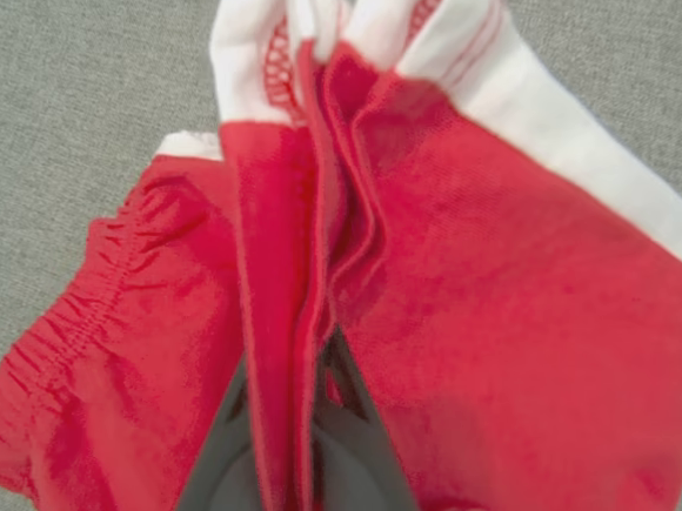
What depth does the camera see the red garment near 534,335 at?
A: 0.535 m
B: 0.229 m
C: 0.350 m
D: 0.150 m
D
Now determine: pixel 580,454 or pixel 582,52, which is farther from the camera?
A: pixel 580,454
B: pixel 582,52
B
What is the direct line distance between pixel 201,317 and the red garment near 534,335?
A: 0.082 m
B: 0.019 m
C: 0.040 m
A
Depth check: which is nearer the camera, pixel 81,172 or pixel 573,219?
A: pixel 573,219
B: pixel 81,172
A
